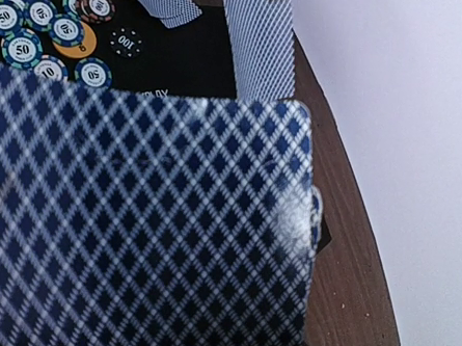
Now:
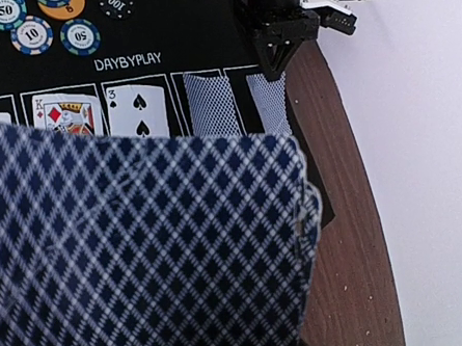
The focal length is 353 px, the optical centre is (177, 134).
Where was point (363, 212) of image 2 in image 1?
[359, 233]
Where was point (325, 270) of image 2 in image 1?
[323, 290]
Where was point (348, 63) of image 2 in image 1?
[343, 92]
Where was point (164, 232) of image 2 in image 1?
moved
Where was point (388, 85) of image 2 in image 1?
[382, 112]
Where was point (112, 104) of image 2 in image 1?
hidden
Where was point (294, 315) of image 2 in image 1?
on the gripper
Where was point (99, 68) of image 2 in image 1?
hidden
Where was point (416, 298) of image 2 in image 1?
[412, 314]
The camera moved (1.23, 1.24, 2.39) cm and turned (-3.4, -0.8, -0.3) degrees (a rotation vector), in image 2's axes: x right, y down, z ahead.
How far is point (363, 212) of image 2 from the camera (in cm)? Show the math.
Match in image 1: (359, 233)
Lens distortion: too large to triangulate
Depth by eye ≈ 50.6 cm
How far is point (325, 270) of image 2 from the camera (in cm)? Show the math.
Match in image 1: (323, 290)
Lens distortion: too large to triangulate
Depth by eye ≈ 41.8 cm
